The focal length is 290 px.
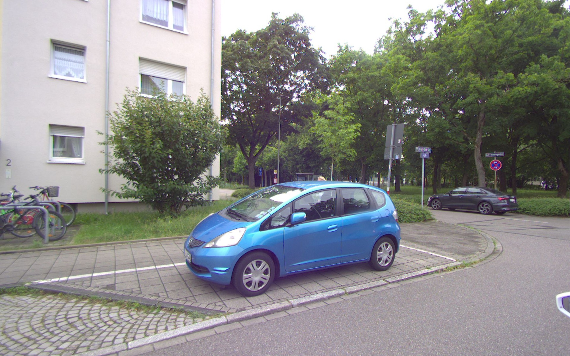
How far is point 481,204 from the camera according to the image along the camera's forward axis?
15178 mm

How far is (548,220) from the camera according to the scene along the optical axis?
1200cm

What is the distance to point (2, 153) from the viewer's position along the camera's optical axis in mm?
9185

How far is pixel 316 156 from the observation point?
1724 inches

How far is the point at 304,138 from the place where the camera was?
136ft

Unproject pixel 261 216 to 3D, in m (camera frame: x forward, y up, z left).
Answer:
(4.02, -0.48, 0.35)

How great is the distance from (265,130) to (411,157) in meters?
13.6

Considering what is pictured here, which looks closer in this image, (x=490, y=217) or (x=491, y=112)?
(x=490, y=217)

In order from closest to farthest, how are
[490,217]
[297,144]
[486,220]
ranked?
[486,220], [490,217], [297,144]

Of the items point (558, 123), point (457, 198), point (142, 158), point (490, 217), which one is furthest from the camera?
point (558, 123)

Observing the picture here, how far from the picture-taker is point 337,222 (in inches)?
182

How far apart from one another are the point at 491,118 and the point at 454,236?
14.3 meters

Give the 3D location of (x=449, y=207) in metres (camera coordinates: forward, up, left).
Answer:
(16.75, -1.49, -9.33)

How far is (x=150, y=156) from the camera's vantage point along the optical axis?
301 inches

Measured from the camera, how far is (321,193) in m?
5.19

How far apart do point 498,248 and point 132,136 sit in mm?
9667

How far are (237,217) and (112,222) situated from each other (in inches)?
221

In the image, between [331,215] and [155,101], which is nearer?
[331,215]

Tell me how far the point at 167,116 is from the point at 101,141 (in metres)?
3.05

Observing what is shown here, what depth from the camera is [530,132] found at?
2007 centimetres

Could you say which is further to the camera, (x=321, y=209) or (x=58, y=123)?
(x=58, y=123)

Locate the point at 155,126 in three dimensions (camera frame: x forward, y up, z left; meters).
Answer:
(8.13, 1.43, 3.67)

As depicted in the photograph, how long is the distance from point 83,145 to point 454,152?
26116 mm
